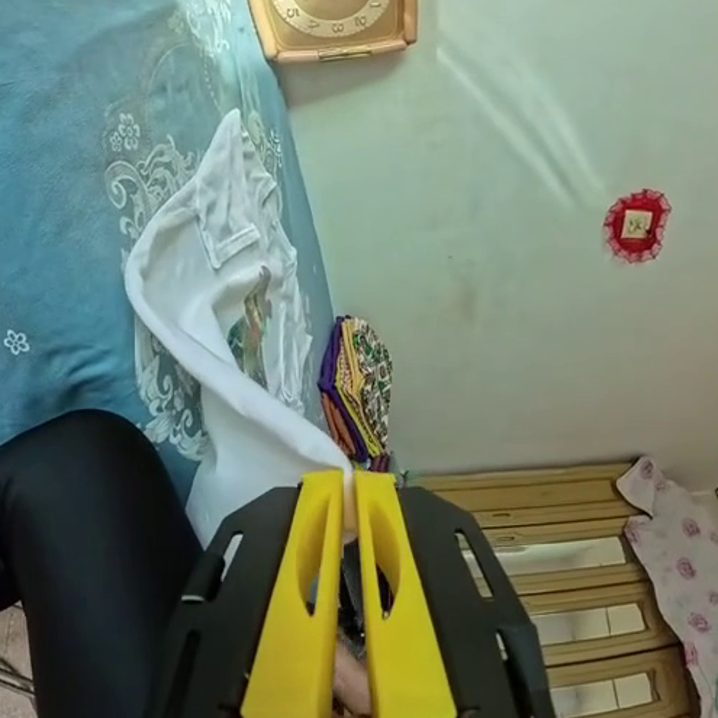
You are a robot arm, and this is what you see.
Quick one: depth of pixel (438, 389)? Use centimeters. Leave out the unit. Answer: 163.6
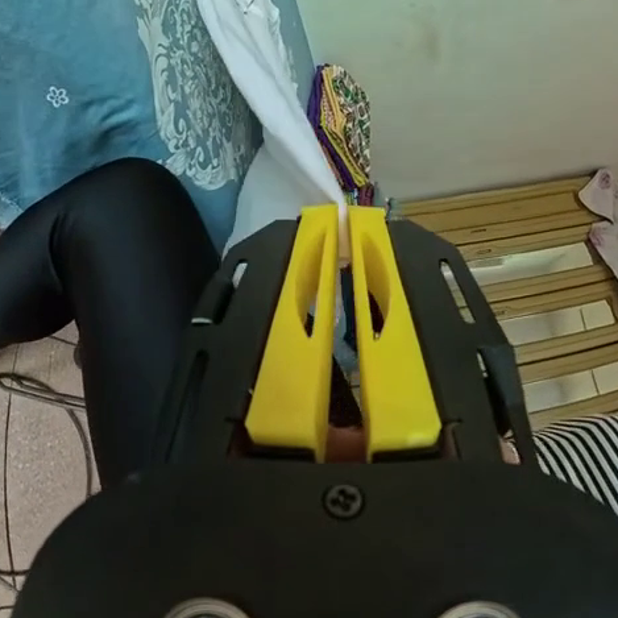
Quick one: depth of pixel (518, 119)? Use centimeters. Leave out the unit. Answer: 137.5
